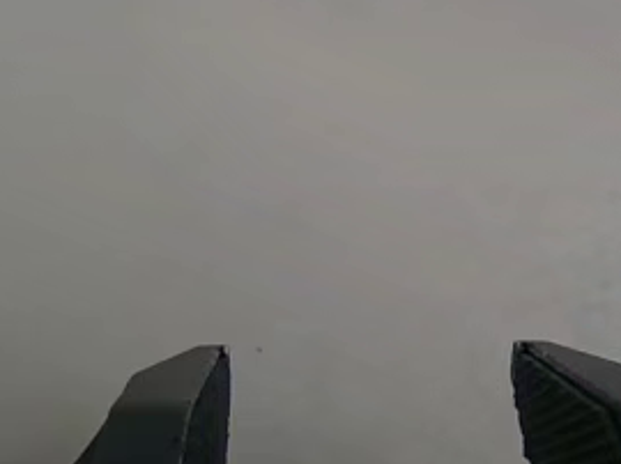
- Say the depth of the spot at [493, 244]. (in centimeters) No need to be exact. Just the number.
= 20
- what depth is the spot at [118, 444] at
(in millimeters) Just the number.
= 73
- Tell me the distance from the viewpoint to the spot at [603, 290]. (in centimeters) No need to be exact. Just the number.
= 19
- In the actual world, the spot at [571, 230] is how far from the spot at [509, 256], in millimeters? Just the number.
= 22
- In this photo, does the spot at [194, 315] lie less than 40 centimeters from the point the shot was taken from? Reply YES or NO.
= YES
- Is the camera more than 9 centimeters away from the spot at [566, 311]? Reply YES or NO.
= YES
